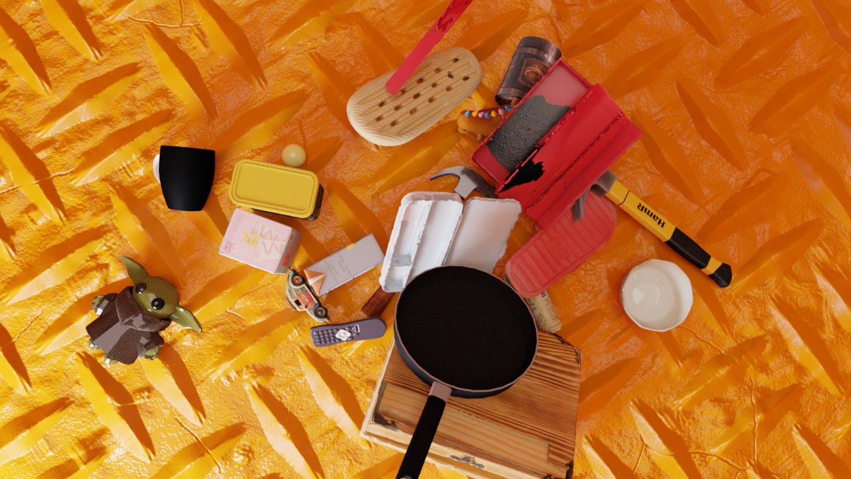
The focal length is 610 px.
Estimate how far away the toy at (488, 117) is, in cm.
100.0
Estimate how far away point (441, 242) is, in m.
0.920
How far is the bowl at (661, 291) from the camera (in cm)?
101.1
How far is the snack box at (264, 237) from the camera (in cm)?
97.9
